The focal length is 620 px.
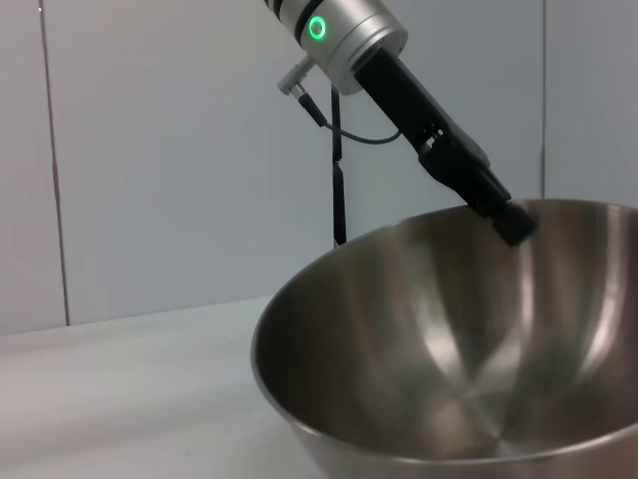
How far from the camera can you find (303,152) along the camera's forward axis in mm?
963

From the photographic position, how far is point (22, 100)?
77.2 cm

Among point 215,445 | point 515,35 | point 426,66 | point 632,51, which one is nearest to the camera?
point 215,445

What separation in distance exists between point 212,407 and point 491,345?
24.1 centimetres

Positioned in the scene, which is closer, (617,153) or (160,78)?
(617,153)

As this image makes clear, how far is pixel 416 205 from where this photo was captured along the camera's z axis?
0.842 meters

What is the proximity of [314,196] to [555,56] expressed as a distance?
452mm

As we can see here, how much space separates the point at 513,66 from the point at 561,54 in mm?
62

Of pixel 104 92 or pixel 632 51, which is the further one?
pixel 104 92

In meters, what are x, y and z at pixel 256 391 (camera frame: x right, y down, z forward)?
(-0.056, 0.137, 0.560)

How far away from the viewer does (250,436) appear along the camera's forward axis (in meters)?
0.465

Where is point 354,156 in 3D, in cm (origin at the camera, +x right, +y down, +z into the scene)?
(5.5, -13.0, 96.5)

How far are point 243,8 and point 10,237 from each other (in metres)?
0.439

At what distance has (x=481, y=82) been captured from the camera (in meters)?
0.707

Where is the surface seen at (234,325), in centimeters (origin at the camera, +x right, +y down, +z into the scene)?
(-10.9, 11.1, 79.9)

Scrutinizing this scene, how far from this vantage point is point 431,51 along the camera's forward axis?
2.548 ft

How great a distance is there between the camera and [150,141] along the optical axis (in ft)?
2.784

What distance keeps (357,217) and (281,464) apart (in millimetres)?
598

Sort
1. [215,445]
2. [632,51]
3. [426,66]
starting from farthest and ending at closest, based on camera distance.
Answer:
[426,66] > [632,51] > [215,445]

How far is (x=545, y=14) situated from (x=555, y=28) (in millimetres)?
20

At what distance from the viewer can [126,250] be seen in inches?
33.59

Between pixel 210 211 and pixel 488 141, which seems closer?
pixel 488 141

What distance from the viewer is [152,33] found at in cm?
83.3
